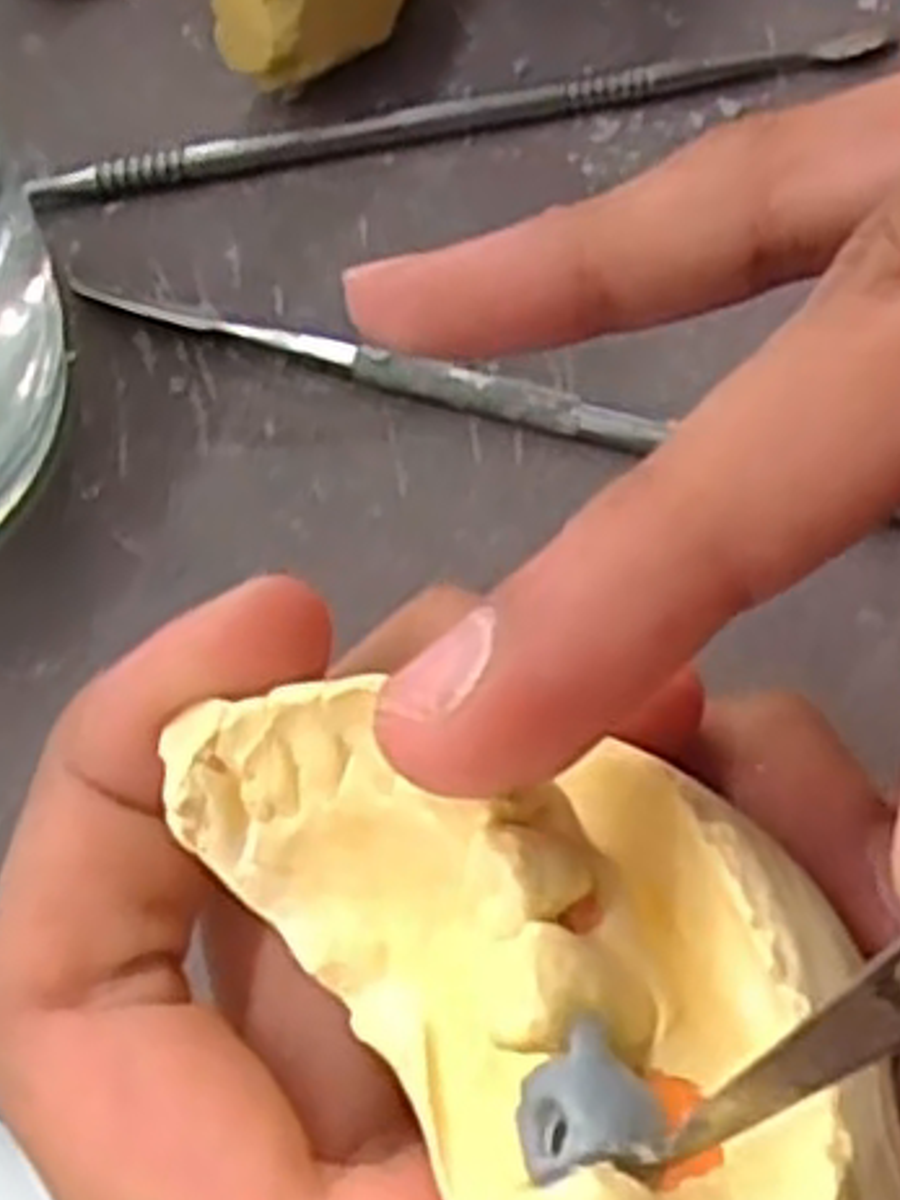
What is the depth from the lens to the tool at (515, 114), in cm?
23.6
